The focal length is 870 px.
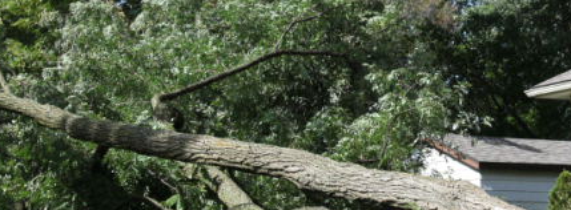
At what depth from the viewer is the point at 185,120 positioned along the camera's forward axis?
11.2 metres

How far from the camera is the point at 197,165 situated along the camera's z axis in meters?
8.96

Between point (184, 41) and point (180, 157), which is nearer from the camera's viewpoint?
point (180, 157)

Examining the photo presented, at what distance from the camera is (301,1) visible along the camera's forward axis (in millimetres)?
11994

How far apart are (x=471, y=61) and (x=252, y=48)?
1537cm

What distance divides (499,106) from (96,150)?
19267 mm

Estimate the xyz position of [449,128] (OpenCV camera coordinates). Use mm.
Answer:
(2274, 322, 11883)

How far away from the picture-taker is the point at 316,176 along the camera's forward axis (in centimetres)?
723

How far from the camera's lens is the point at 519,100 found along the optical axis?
26.5 metres

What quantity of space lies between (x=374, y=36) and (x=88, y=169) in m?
4.93

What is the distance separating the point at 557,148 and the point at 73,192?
514 inches

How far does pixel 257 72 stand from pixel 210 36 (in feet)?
3.10

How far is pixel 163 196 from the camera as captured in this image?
9.70 m

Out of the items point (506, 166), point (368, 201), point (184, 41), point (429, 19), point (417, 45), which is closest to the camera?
point (368, 201)

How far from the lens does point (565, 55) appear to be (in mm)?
25822

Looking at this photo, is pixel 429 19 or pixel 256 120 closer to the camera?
pixel 256 120

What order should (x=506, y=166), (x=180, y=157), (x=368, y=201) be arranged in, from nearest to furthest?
(x=368, y=201) → (x=180, y=157) → (x=506, y=166)

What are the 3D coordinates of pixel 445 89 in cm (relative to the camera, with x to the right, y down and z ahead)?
(220, -21, 1179)

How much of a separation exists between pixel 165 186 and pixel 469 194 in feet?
14.2

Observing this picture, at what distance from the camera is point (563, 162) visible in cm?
1796

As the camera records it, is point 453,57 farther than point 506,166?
Yes

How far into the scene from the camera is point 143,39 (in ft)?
41.0

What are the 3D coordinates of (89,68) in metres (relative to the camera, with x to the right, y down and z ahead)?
(-2.42, -0.45, 11.31)
